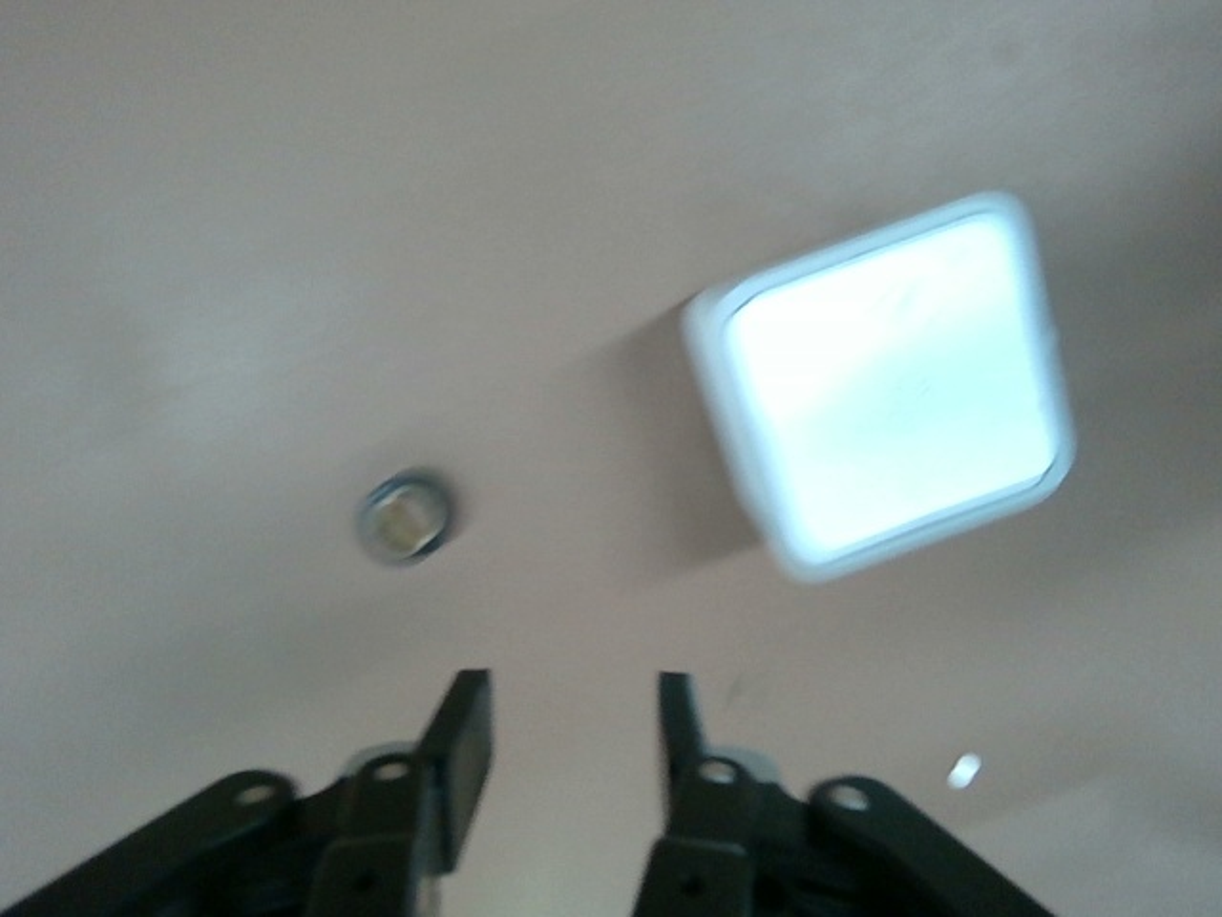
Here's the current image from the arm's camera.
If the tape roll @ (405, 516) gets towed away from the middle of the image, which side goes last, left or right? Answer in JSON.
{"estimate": "right"}
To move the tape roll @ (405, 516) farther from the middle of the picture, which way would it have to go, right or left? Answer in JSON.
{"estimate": "left"}
